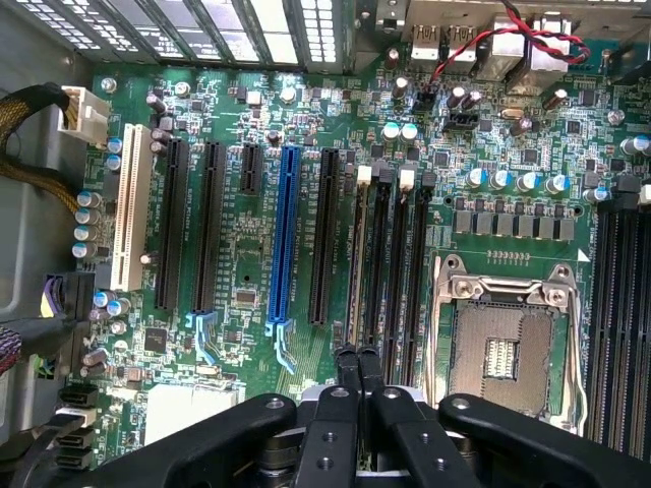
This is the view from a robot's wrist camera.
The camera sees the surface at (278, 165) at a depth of 21.3 centimetres.
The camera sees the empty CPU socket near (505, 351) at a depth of 20.3 centimetres.
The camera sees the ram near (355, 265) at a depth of 20.7 centimetres.
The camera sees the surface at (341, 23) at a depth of 16.6 centimetres.
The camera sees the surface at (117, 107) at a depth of 21.8 centimetres.
